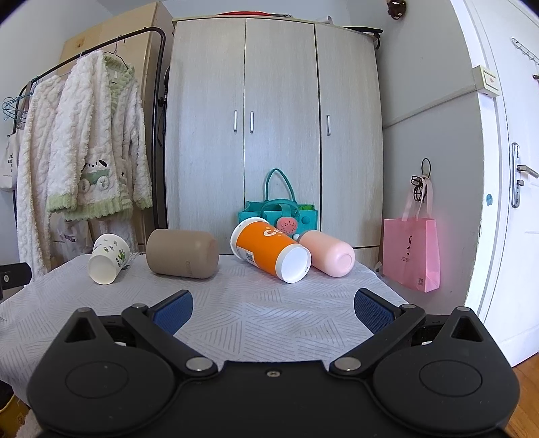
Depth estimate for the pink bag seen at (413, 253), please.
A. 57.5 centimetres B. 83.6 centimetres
B. 83.6 centimetres

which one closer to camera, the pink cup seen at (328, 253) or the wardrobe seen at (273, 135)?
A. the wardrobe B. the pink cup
B. the pink cup

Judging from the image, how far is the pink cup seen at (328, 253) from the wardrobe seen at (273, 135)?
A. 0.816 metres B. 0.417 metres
A. 0.816 metres

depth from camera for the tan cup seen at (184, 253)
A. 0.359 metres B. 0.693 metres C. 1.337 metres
A. 0.359 metres

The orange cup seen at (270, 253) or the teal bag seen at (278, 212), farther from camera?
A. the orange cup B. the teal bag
B. the teal bag

